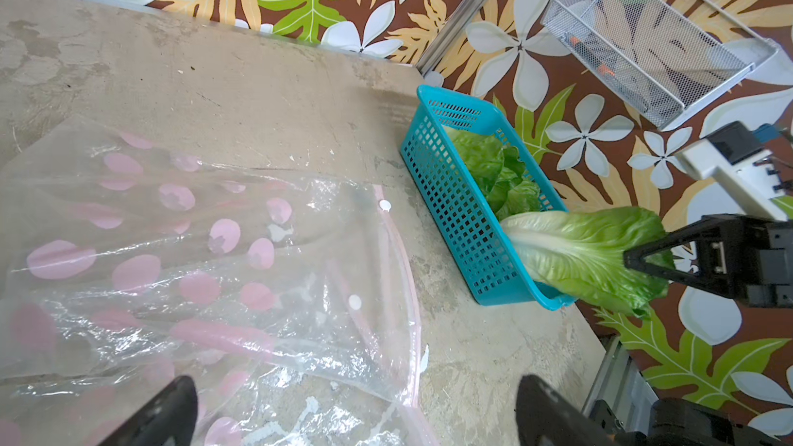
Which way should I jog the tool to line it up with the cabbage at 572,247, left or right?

right

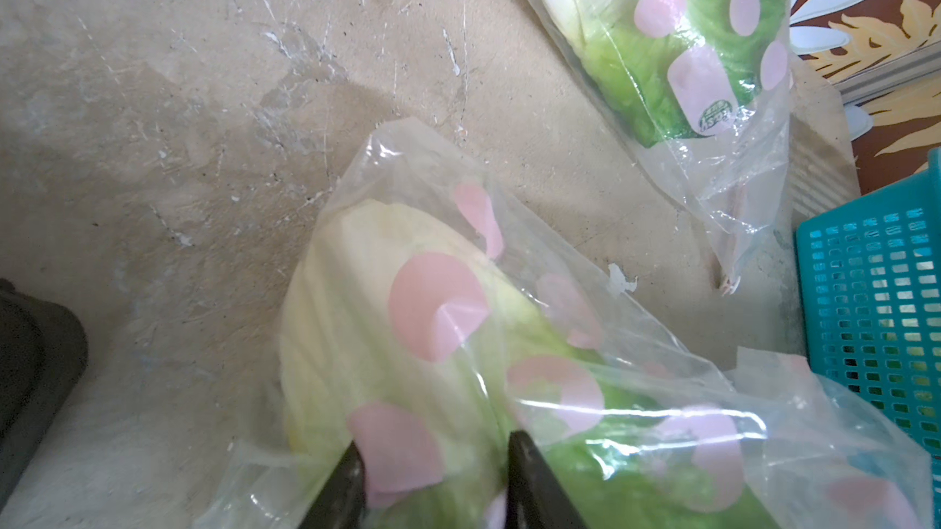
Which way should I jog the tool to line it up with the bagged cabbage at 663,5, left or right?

right

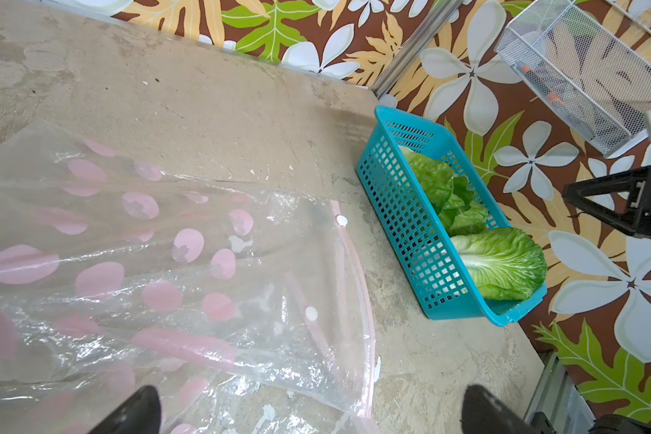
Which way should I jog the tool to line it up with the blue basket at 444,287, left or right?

right

